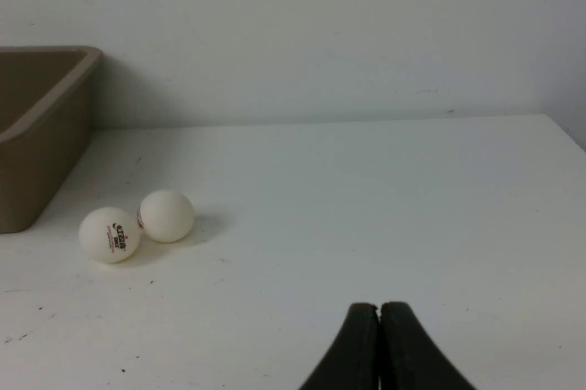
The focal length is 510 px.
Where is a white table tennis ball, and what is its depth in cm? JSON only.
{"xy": [110, 234], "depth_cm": 35.6}
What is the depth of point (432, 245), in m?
0.40
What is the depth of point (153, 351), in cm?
31.2
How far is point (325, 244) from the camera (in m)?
0.40
